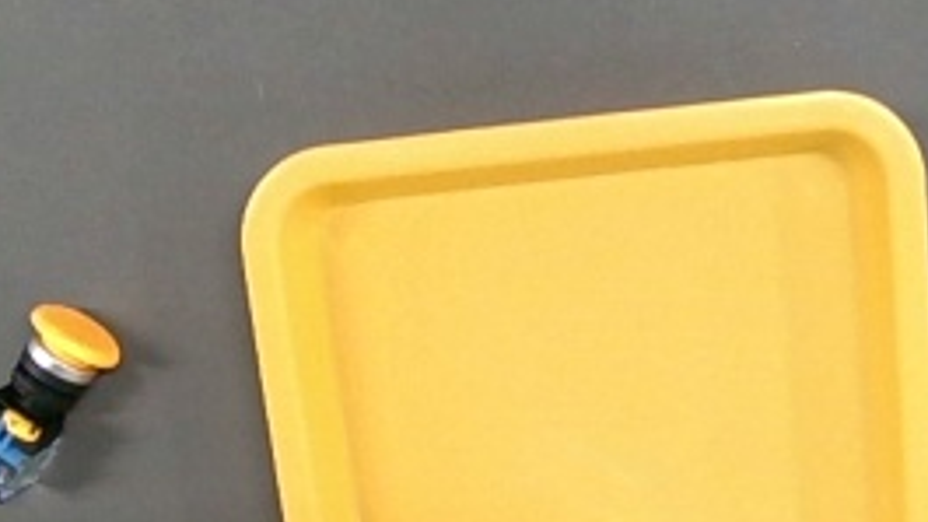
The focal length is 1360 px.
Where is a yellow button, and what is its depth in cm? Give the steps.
Location: (71, 334)
Endpoints: (33, 317), (118, 359)
Size in the image = √((118 − 33)² + (359 − 317)²) = 95 px
Real size ≈ 3.7 cm
Distance from the camera = focal length × real size ÷ size in the image = 1360 × 3.7 ÷ 95 = 53.0 cm
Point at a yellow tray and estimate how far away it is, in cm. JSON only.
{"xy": [600, 387], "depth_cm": 56.4}
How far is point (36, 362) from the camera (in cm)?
54.2
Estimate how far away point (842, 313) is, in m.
0.555
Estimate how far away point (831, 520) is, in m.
0.573
